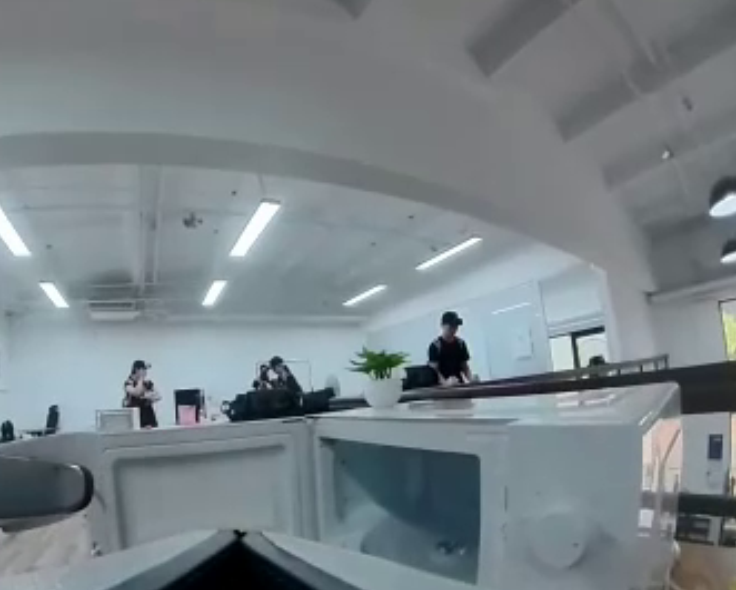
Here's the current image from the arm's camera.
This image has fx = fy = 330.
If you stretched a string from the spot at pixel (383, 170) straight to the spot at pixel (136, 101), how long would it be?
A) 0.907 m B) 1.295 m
B) 1.295 m
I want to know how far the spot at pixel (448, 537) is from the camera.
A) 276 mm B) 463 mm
B) 463 mm
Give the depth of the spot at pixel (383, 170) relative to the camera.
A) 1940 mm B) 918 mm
A) 1940 mm
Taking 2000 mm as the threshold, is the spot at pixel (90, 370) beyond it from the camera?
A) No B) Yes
B) Yes
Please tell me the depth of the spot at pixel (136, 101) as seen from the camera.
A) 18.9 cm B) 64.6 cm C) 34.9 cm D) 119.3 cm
D) 119.3 cm
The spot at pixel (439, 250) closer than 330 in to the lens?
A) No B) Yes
B) Yes
